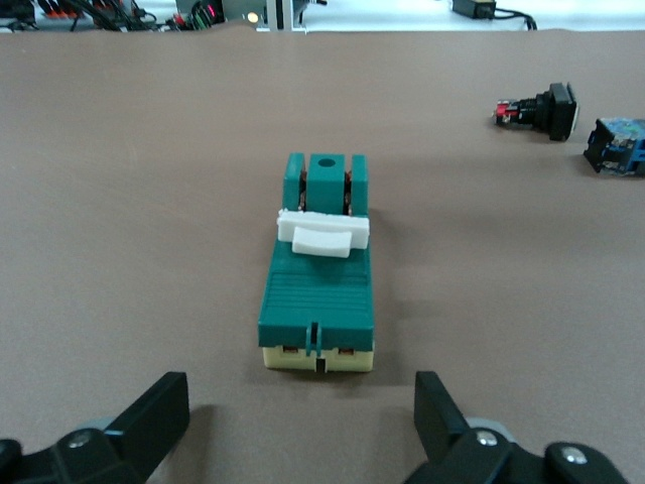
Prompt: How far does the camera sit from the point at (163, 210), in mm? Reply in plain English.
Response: Relative to the camera, the point at (163, 210) sits at a depth of 249 mm.

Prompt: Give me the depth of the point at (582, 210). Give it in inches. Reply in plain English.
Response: The estimated depth of the point at (582, 210) from the camera is 9.9 in.

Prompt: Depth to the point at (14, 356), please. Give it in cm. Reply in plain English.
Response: The distance from the camera to the point at (14, 356) is 16.6 cm.

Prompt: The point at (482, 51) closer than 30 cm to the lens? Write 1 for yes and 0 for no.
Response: 0

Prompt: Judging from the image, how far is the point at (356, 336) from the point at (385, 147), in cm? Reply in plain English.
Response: The Euclidean distance from the point at (356, 336) to the point at (385, 147) measures 21.2 cm.

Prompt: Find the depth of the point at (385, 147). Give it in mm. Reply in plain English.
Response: Along the camera's viewing axis, the point at (385, 147) is 319 mm out.

